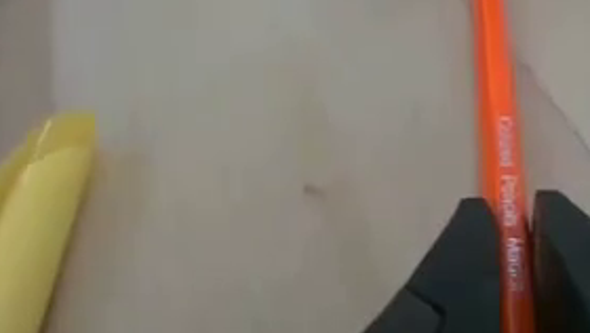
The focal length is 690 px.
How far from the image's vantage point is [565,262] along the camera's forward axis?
78mm

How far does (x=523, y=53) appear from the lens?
0.123 m

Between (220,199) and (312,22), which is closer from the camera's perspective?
(220,199)

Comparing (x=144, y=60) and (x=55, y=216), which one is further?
(x=144, y=60)

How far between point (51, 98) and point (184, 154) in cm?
3.3

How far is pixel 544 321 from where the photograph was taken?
86mm

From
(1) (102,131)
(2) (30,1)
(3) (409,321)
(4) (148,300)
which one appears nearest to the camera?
(3) (409,321)

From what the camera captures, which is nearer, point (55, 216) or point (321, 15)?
point (55, 216)

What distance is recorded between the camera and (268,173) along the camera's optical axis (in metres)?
0.118

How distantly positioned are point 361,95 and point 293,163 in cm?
1.8

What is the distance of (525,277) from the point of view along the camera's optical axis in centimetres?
9.4

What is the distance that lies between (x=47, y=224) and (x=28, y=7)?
0.216ft

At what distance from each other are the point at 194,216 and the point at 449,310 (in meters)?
0.056

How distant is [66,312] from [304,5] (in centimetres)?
7.3

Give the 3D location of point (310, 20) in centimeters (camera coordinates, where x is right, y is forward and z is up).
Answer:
(0.4, 14.1, 3.0)

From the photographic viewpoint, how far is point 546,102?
11.5cm

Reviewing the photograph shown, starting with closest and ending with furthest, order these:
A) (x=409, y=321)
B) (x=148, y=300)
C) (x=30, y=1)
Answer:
(x=409, y=321), (x=148, y=300), (x=30, y=1)

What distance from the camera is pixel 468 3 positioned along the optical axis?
5.32 inches

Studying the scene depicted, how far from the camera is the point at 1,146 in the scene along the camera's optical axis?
0.134 meters

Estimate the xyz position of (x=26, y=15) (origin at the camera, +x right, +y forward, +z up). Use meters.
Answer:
(-0.057, 0.159, 0.033)

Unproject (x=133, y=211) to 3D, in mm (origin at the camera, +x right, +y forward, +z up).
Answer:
(-25, 119, -7)

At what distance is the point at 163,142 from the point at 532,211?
6.5 centimetres

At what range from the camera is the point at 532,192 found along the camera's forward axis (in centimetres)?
10.4
